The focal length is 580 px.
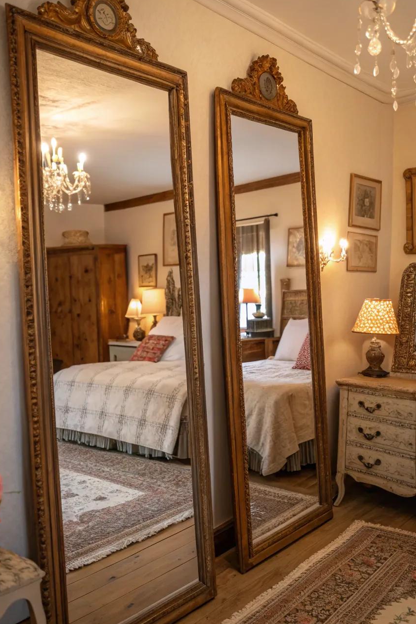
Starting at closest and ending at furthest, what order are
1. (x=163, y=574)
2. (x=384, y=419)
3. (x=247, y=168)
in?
(x=163, y=574), (x=247, y=168), (x=384, y=419)

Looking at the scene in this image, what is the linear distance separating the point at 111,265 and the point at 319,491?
189 cm

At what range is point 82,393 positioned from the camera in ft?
7.44

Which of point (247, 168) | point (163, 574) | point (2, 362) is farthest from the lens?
point (247, 168)

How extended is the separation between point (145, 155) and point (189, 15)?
29.8 inches

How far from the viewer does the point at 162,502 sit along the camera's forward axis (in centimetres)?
252

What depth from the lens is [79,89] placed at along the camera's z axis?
221 centimetres

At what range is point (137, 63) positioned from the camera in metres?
2.40

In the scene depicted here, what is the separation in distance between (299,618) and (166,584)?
58 cm

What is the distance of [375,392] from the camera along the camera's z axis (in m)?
3.56

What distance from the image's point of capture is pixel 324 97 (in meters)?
3.68

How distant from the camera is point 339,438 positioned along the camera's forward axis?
371cm

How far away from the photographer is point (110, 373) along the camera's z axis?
2.40 metres

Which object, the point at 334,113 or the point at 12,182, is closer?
the point at 12,182

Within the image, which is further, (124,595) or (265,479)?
(265,479)

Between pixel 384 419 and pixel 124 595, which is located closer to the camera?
pixel 124 595

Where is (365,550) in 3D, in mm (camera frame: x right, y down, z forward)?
(827, 1249, 3032)

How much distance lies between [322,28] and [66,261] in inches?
83.5

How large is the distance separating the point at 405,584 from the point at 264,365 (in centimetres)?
122

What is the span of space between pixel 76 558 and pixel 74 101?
171 cm

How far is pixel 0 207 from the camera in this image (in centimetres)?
199

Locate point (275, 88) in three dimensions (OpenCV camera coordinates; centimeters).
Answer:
(37, -123, 320)

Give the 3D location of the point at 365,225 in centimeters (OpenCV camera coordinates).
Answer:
(110, -61, 406)
